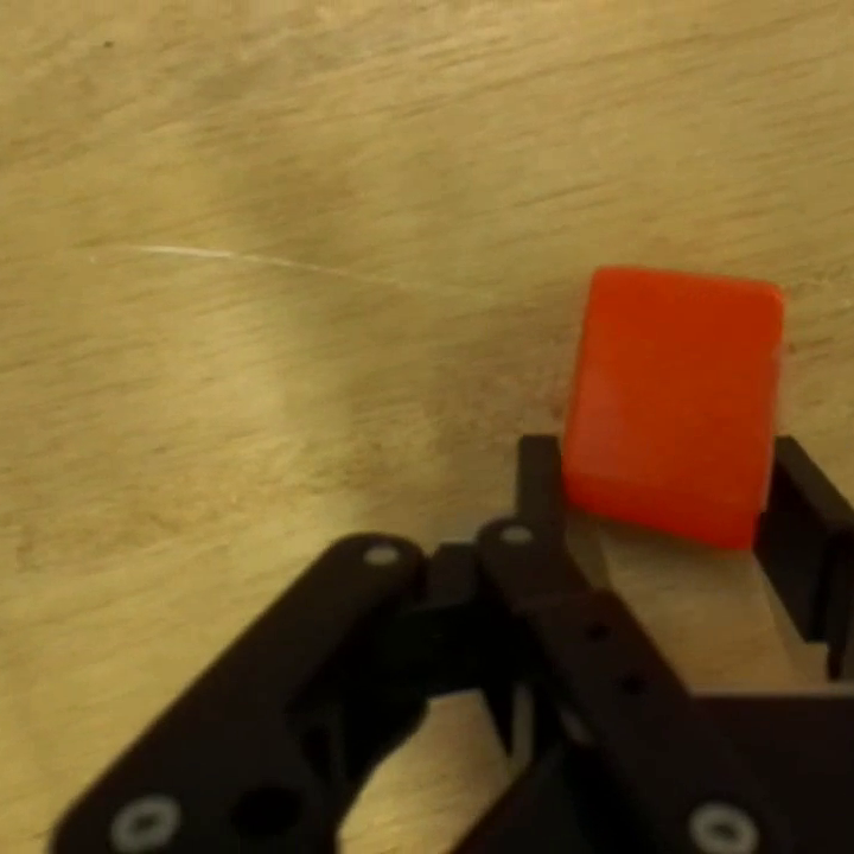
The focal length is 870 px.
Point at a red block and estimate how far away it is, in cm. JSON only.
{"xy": [676, 380], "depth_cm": 13.9}
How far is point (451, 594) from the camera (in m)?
0.119
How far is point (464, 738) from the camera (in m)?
0.187
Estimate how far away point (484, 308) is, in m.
0.167
